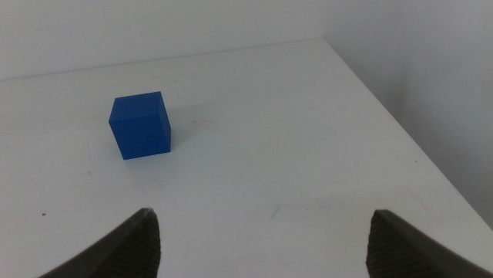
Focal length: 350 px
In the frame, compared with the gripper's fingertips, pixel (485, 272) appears lower.
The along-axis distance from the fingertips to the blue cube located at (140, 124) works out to 0.243 m.
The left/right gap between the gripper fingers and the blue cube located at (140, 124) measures 0.116 m left.
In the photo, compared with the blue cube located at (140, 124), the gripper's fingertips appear lower.
